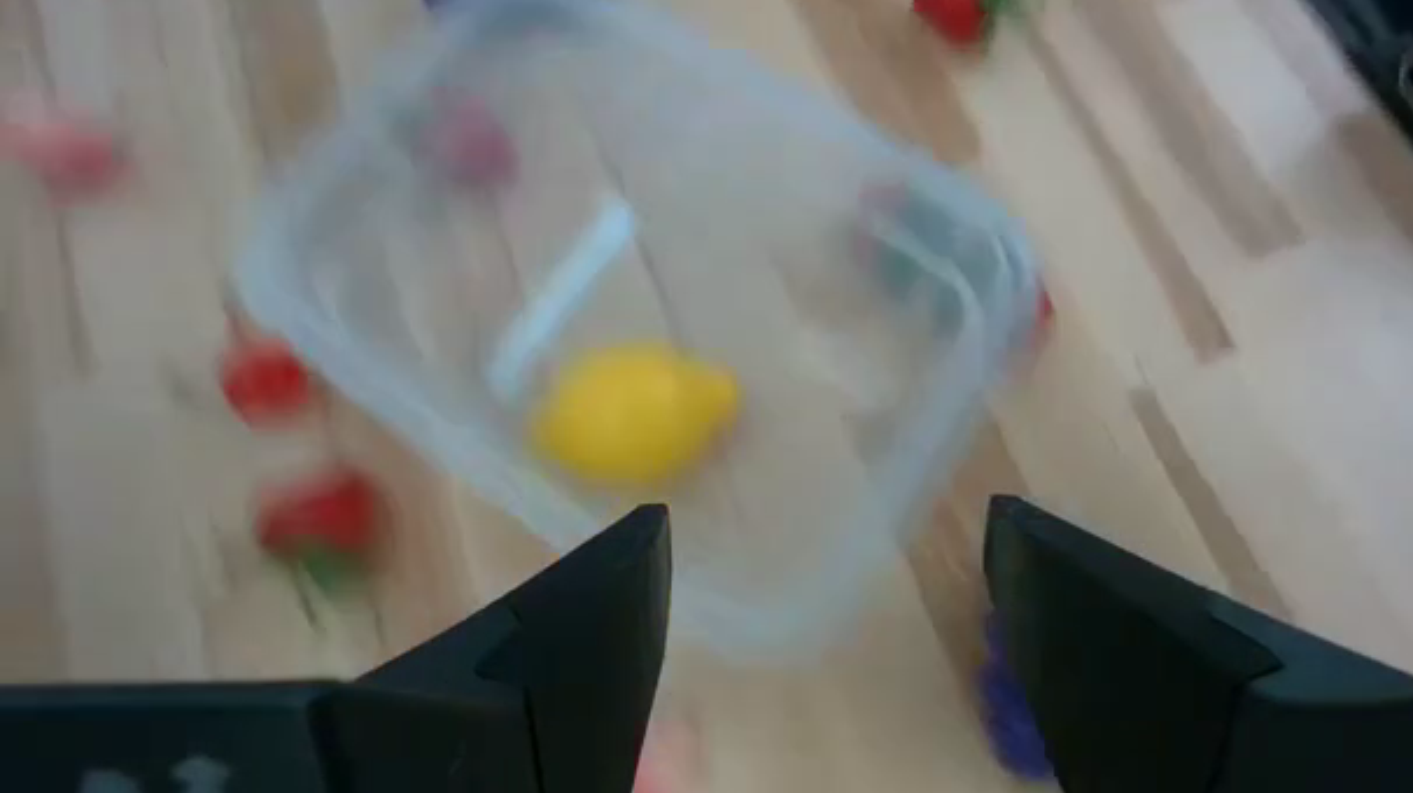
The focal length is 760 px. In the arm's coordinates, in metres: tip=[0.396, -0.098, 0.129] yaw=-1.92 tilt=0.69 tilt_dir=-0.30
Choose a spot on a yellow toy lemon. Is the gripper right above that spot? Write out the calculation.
Yellow toy lemon: pixel (635, 409)
Going straight down, the gripper lands at: (804, 606)
Offset right in the picture ≈ -0.048 m
Offset up in the picture ≈ 0.051 m
Picture right, in the arm's axes = (cos(yaw), sin(yaw)) = (cos(-1.92), sin(-1.92)) = (-0.342, -0.940)
Picture up, in the arm's axes = (-sin(yaw), cos(yaw)) = (0.940, -0.342)
Move = offset right × picture right + offset up × picture up = -0.048 × (-0.342, -0.940) + 0.051 × (0.940, -0.342) = (0.064, 0.028) m
Goal = tip + move = (0.396, -0.098) + (0.064, 0.028) = (0.460, -0.070) m
Length of the move = √(0.064² + 0.028²) = 0.070 m
Lined up (within 0.02 m)? 0.070 ≥ 0.02, so no
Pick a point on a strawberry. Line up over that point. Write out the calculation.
Strawberry: pixel (266, 383)
Going straight down, the gripper lands at: (804, 606)
Offset right in the picture ≈ -0.175 m
Offset up in the picture ≈ 0.069 m
Picture right, in the arm's axes = (cos(yaw), sin(yaw)) = (cos(-1.92), sin(-1.92)) = (-0.342, -0.940)
Picture up, in the arm's axes = (-sin(yaw), cos(yaw)) = (0.940, -0.342)
Move = offset right × picture right + offset up × picture up = -0.175 × (-0.342, -0.940) + 0.069 × (0.940, -0.342) = (0.125, 0.141) m
Goal = tip + move = (0.396, -0.098) + (0.125, 0.141) = (0.521, 0.043) m
Length of the move = √(0.125² + 0.141²) = 0.188 m
Lined up already (within 0.02 m)? 0.188 ≥ 0.02, so no
